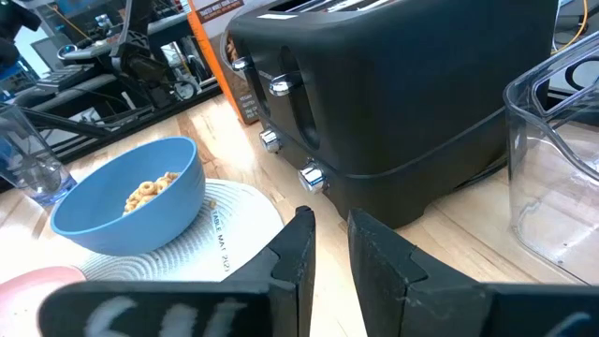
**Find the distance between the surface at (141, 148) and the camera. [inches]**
around 14.9 in

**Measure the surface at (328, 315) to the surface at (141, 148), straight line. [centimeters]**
around 30.3 cm

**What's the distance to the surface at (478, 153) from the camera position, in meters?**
around 0.263 m

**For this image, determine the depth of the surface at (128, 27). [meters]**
around 0.596 m

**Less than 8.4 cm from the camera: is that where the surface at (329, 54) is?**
no

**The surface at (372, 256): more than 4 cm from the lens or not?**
yes

